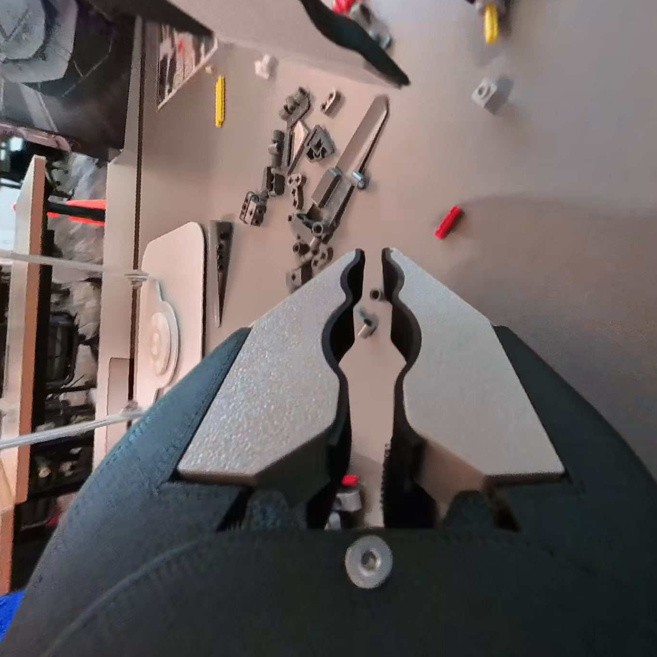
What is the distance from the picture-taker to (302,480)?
7.3cm

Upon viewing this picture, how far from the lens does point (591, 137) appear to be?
4.61 inches

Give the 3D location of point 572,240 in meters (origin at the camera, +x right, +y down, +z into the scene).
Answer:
(0.086, -0.031, 0.123)

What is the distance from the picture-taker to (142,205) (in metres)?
0.498

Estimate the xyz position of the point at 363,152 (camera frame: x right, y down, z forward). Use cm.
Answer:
(2.0, -9.6, 19.8)

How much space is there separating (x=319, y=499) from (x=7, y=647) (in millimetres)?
163

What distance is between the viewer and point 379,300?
18.8 cm

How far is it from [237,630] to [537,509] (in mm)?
43

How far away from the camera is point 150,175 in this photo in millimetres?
477

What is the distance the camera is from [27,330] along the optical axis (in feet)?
4.899

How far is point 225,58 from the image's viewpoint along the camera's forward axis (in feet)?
1.077

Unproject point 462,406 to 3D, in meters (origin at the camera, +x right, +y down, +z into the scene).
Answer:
(0.027, 0.015, 0.074)

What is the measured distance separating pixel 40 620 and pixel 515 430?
0.072 metres

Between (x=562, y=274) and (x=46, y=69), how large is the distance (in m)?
0.650

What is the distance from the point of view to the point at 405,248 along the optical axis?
0.181 m

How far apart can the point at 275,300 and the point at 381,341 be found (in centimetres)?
10.0

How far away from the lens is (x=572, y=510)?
57mm
